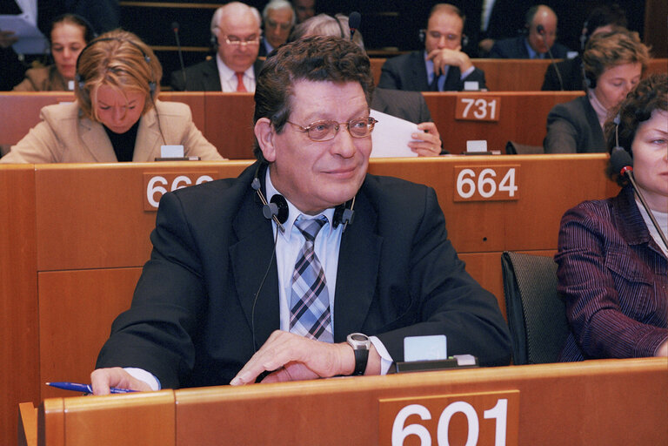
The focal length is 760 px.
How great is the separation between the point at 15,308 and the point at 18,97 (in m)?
1.84

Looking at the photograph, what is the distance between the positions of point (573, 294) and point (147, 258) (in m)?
1.09

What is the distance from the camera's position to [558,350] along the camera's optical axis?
1.80 m

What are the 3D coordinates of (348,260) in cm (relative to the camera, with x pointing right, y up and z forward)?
(3, -7, 154)

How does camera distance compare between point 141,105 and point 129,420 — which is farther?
point 141,105

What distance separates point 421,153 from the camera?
2631 millimetres

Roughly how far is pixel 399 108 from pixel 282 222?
1.82 meters

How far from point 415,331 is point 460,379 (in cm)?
59

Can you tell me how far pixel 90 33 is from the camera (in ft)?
15.2

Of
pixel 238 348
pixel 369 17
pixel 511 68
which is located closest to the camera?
pixel 238 348

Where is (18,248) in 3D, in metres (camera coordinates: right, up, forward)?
(-0.80, -0.06, 1.93)

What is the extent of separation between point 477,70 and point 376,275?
3.37 meters

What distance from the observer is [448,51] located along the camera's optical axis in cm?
468

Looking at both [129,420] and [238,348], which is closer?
[129,420]

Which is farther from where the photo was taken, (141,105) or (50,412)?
(141,105)

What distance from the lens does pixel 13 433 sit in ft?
6.56

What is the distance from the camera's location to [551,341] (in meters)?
1.79

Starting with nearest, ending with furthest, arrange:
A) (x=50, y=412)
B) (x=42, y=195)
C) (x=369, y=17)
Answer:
(x=50, y=412)
(x=42, y=195)
(x=369, y=17)

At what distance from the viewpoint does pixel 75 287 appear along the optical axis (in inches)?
78.1

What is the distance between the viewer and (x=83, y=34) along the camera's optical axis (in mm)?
4547

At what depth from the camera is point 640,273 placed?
1.74m

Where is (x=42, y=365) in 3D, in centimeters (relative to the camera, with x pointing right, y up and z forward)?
(-76, -37, 198)

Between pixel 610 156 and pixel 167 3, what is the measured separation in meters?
5.93
